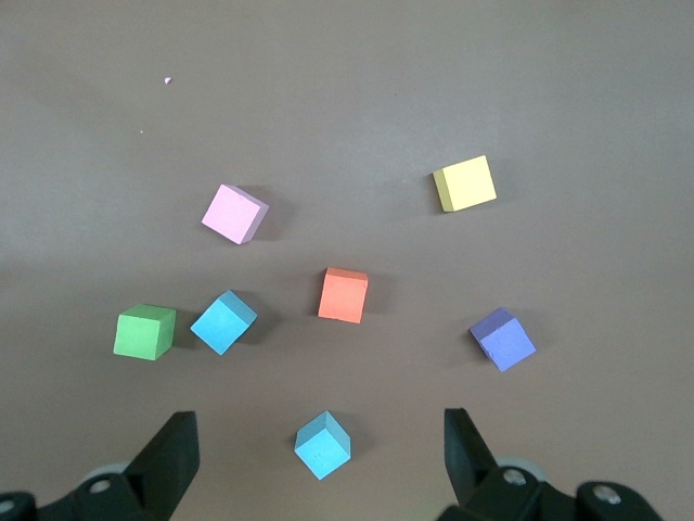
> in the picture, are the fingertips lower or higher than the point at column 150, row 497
Higher
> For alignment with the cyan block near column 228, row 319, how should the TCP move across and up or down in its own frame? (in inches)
6.1in to the left / 2.7in down
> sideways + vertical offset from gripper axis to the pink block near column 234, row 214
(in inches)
5.5in to the left / 3.0in up
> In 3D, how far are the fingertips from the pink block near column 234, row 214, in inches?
17.3in
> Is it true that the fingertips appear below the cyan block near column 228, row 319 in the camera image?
Yes
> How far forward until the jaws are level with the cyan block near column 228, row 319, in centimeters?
41.6cm
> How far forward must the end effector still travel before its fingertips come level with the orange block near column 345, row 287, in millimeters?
412mm
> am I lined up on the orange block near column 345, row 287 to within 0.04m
Yes
